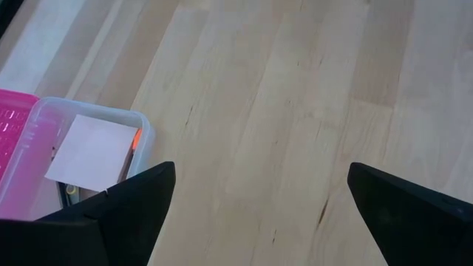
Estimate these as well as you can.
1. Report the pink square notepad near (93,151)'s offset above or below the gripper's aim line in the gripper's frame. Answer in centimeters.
Down by 5.0 centimetres.
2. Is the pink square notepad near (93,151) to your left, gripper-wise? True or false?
True.
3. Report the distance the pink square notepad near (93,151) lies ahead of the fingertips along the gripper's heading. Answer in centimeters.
14.3 centimetres.
